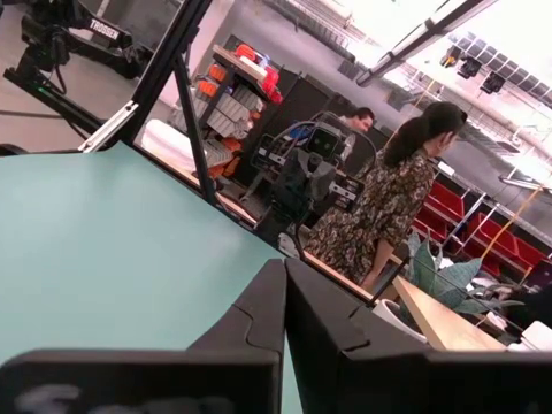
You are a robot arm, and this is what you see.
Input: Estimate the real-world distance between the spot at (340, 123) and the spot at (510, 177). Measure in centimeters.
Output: 445.2 cm
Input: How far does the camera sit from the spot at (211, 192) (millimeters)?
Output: 749 mm
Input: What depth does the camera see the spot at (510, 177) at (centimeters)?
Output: 430.9 cm
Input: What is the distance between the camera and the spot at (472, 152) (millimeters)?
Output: 4333 mm
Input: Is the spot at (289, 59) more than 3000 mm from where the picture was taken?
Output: yes
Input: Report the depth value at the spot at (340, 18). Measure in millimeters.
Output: 4263 mm
